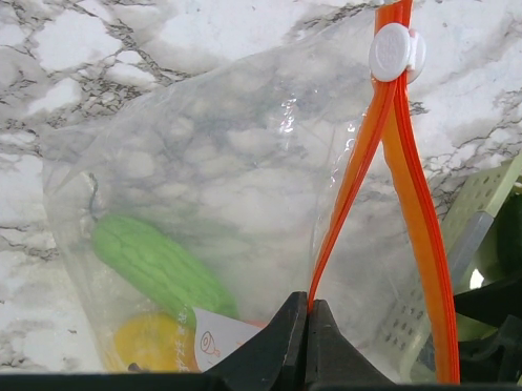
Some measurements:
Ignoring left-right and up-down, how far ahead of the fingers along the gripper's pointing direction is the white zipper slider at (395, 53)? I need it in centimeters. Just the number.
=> 4
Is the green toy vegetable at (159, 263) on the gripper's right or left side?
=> left
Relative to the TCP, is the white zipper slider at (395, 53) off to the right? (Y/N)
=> Y
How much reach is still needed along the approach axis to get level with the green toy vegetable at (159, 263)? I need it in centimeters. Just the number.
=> 10
